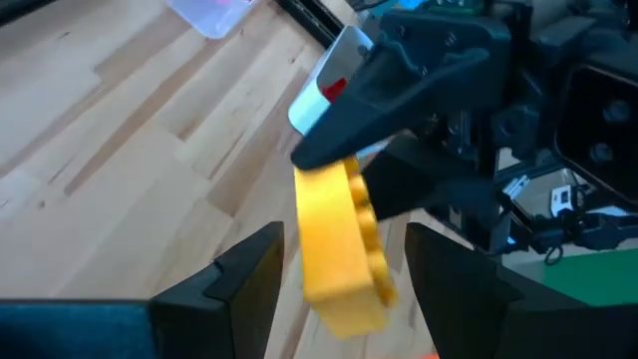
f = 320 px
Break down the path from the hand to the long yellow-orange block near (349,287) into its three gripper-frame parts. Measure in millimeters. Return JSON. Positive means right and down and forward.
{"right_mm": -1, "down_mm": 9, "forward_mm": -15}
